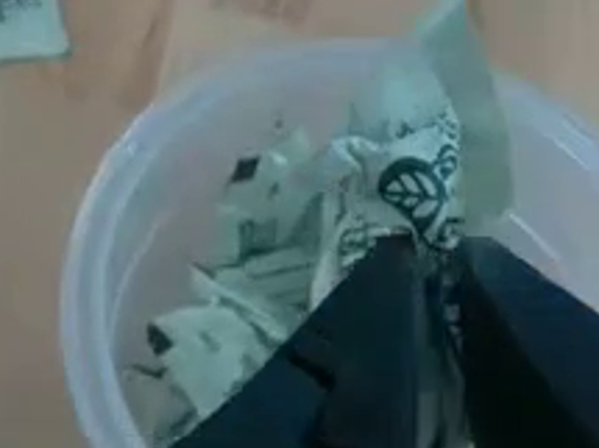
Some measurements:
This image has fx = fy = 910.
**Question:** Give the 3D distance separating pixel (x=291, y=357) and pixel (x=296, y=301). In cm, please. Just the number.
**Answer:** 7.6

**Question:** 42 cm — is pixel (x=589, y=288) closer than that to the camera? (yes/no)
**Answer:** yes

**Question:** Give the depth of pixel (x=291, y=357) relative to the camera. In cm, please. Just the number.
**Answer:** 7.6

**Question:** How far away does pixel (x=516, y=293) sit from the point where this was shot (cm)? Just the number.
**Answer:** 8.9

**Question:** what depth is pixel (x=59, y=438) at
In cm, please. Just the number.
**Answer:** 20.8

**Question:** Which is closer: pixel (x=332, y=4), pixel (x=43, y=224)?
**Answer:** pixel (x=43, y=224)

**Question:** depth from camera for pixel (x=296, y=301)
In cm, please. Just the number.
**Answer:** 15.2

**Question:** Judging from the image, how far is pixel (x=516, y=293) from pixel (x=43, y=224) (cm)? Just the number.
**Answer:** 17.0

